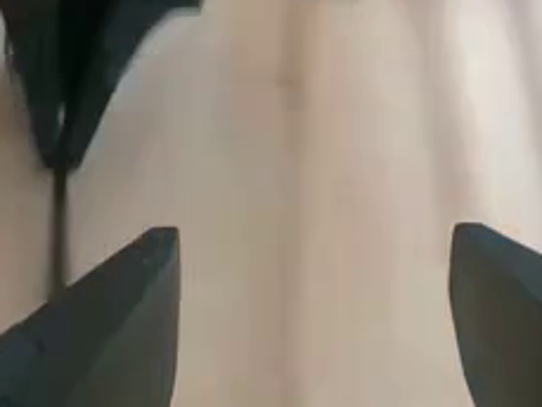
Prompt: Which is closer: pixel <240, 117>, pixel <207, 292>?
Response: pixel <207, 292>

Prompt: Which is closer: pixel <538, 13>, pixel <228, 237>?
Response: pixel <228, 237>

Prompt: Which is closer: pixel <287, 164>, pixel <3, 320>?
Response: pixel <3, 320>

Prompt: i need the depth for pixel <240, 60>
Response: 34.8 centimetres

Prompt: Compute the norm of the vector from pixel <3, 320> to pixel <538, 13>.
Response: 39.2 centimetres

Prompt: How far would I have to move to get from pixel <287, 164> to pixel <228, 237> in a straight line?
Response: 5.0 centimetres

